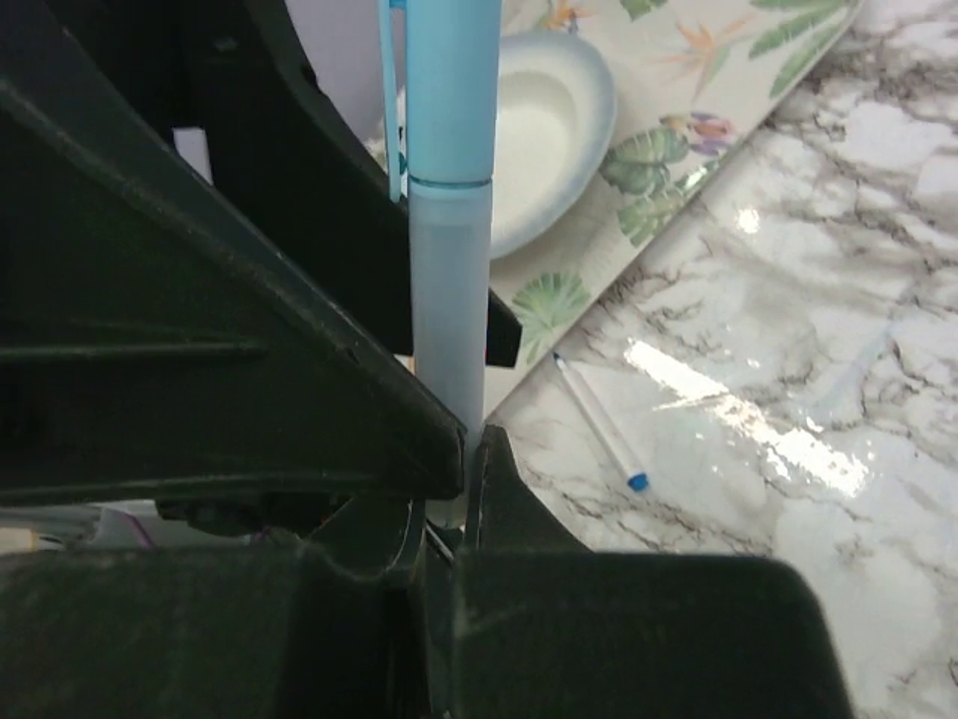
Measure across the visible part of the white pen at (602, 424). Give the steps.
True span: about 10.9 cm
Endpoints: (556, 354), (644, 488)
Apparent span = sqrt((644 - 556)^2 + (488 - 354)^2) = 160 px
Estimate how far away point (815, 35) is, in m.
0.39
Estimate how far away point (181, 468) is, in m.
0.09
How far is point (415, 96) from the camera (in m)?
0.08
